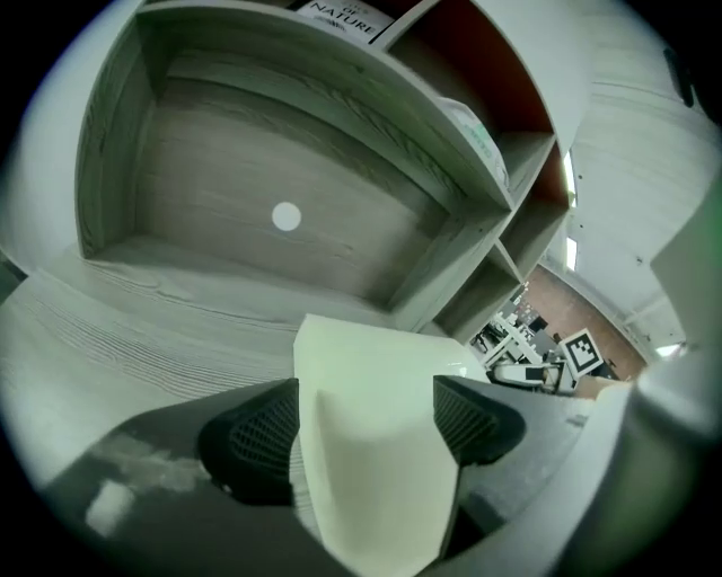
Operator: farther from camera: the surface at (x=228, y=234) or the surface at (x=430, y=309)?
Robot: the surface at (x=430, y=309)
Operator: is the surface at (x=398, y=195) closer than 40 centimeters to the camera
Robot: yes
Operator: What is the Euclidean distance between the surface at (x=241, y=174) and the surface at (x=430, y=309)? Report lengths in cm.
Robot: 41.2 centimeters
Operator: Is the surface at (x=241, y=174) less than 41 centimeters out from the lens?
Robot: yes
Operator: From this vantage point, how far off is the surface at (x=489, y=201)? Report lengths in cm.
Robot: 25.3 centimeters
Operator: Checking: how far is the surface at (x=309, y=194) from my camera right now? Report lengths in cm.
Robot: 24.9 centimeters
